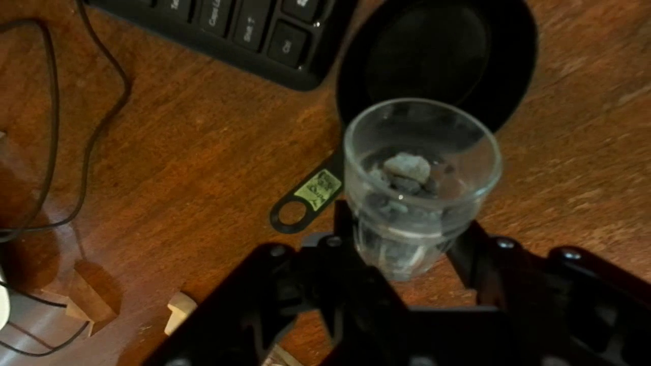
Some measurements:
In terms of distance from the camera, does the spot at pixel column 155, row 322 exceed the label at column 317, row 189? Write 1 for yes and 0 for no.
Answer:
1
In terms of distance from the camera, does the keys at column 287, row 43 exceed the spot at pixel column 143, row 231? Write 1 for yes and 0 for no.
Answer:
0
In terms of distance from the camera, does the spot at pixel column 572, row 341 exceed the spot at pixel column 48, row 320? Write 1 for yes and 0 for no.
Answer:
0
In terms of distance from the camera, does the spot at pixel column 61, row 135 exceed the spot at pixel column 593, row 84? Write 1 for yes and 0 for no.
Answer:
1
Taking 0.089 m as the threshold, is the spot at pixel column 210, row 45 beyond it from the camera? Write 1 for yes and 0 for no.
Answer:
1
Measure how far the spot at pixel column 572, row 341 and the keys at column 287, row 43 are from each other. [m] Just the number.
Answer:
0.172
